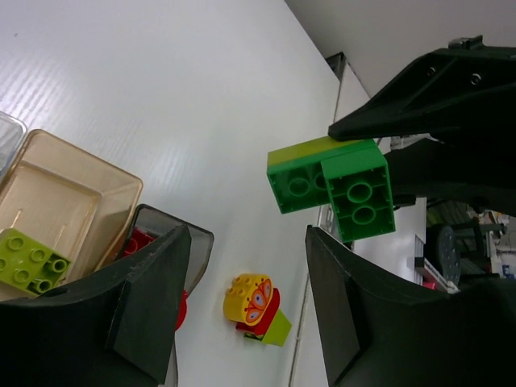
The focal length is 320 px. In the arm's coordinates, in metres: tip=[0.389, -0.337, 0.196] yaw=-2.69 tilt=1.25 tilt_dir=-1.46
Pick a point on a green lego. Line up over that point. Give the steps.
Green lego: at (31, 268)
Where the gripper would land: (101, 250)
Offset right in the image ≈ -0.054 m
Offset up in the image ≈ -0.015 m
Image right, in the arm's axes = (cos(yaw), sin(yaw)) = (cos(-2.69), sin(-2.69)) = (-0.900, -0.436)
Image up, in the arm's axes = (-sin(yaw), cos(yaw)) = (0.436, -0.900)
Move = offset right × image right + offset up × image up = -0.054 × (-0.900, -0.436) + (-0.015) × (0.436, -0.900) = (0.042, 0.037) m
Target = tip + move = (0.389, -0.337) + (0.042, 0.037) = (0.431, -0.300) m
Length of the move = √(0.042² + 0.037²) = 0.056 m
Lined up already (within 0.02 m)? 0.056 ≥ 0.02, so no
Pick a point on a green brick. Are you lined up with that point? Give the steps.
Green brick: at (357, 175)
Where the gripper would land: (101, 250)
Offset right in the image ≈ 0.050 m
Offset up in the image ≈ 0.031 m
Image right, in the arm's axes = (cos(yaw), sin(yaw)) = (cos(-2.69), sin(-2.69)) = (-0.900, -0.436)
Image up, in the arm's axes = (-sin(yaw), cos(yaw)) = (0.436, -0.900)
Move = offset right × image right + offset up × image up = 0.050 × (-0.900, -0.436) + 0.031 × (0.436, -0.900) = (-0.031, -0.050) m
Target = tip + move = (0.389, -0.337) + (-0.031, -0.050) = (0.358, -0.387) m
Length of the move = √((-0.031)² + (-0.050)²) = 0.059 m
Lined up (within 0.02 m)? 0.059 ≥ 0.02, so no
